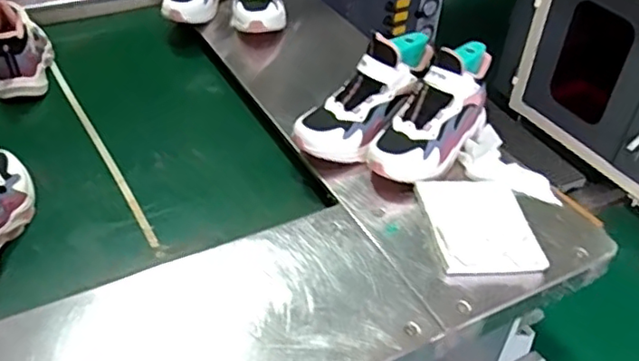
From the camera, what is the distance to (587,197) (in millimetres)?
2015

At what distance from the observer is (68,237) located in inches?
31.25

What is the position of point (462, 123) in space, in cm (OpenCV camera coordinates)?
(20.8, -8.3, 88.8)

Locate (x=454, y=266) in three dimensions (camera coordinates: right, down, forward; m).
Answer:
(0.165, 0.105, 0.743)

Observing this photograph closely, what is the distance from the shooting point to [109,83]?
1.221 m

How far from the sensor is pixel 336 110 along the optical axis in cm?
88.6

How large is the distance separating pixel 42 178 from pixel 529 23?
68.51 inches

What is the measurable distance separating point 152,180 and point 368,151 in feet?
1.057

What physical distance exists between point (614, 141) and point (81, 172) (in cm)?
162.9

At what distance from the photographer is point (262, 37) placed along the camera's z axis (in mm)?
1177

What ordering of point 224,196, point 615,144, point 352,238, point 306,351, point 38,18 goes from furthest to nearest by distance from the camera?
point 615,144
point 38,18
point 224,196
point 352,238
point 306,351

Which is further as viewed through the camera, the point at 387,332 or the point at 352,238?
the point at 352,238

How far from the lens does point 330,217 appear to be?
0.807 metres

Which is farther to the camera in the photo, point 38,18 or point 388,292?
point 38,18

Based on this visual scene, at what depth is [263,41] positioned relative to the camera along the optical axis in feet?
3.878

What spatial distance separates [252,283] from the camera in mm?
721

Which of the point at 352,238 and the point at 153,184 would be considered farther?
the point at 153,184

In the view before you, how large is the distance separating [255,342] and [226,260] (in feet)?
0.378

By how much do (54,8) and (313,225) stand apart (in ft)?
2.548

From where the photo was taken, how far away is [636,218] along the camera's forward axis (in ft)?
6.325

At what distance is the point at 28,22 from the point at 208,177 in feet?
1.478

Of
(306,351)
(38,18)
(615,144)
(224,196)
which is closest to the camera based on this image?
(306,351)

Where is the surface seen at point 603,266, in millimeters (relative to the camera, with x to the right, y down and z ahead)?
(367, 111, 786)
